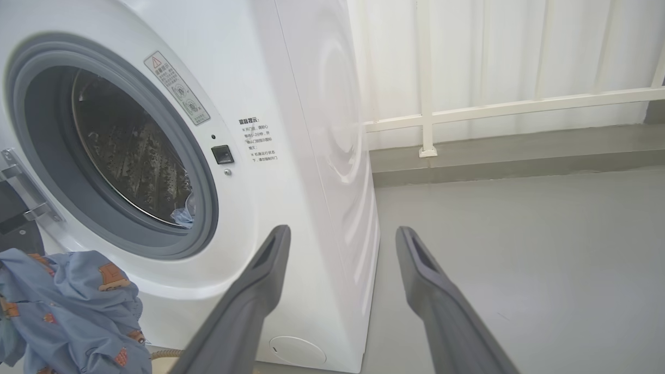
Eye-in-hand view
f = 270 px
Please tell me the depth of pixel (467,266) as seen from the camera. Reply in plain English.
The estimated depth of pixel (467,266) from the camera is 64.4 centimetres.
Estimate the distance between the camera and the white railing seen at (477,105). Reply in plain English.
Looking through the camera, the white railing seen at (477,105) is about 103.7 centimetres away.
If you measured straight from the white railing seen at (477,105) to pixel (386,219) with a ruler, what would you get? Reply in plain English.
Measured in 3D, the distance from the white railing seen at (477,105) to pixel (386,219) is 57.0 centimetres.
